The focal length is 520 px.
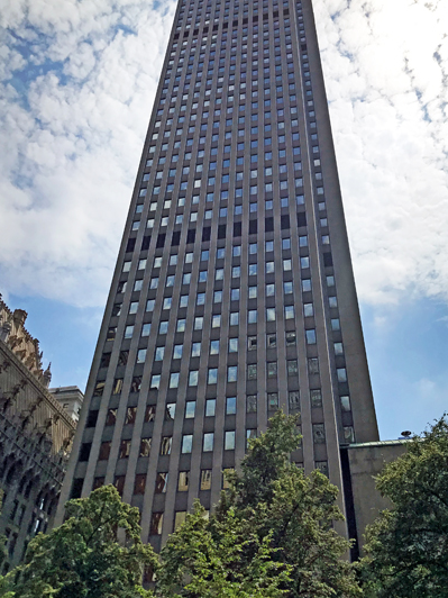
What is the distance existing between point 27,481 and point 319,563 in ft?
197

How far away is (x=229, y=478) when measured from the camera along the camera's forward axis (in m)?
29.7

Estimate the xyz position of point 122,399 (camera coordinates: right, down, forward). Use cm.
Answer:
(-1121, 1114, 5761)

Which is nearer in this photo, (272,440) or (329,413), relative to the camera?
(272,440)

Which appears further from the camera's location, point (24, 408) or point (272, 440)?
point (24, 408)

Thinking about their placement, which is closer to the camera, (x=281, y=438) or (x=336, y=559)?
(x=336, y=559)

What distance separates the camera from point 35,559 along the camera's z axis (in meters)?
27.2

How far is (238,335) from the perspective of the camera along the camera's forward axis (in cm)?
5916

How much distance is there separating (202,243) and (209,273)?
5.69m

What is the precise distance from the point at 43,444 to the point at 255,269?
43.4 meters

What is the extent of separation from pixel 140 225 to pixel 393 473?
5811 cm

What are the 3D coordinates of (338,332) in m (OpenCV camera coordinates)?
(14.11, 4.06, 63.36)

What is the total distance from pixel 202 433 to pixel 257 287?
19.4 metres

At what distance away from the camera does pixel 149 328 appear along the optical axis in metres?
62.9

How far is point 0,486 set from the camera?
6678 cm

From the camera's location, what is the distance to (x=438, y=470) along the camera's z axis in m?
22.1

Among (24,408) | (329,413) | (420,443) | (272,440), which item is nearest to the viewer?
(420,443)

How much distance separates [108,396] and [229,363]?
14220 mm

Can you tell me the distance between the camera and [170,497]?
1916 inches

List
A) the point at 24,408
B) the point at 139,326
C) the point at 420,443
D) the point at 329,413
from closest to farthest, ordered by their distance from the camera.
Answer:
1. the point at 420,443
2. the point at 329,413
3. the point at 139,326
4. the point at 24,408

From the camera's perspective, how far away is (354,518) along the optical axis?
44.4 meters

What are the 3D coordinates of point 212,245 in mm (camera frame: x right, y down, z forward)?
(-1486, -7123, 68820)

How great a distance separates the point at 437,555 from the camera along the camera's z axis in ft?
70.1
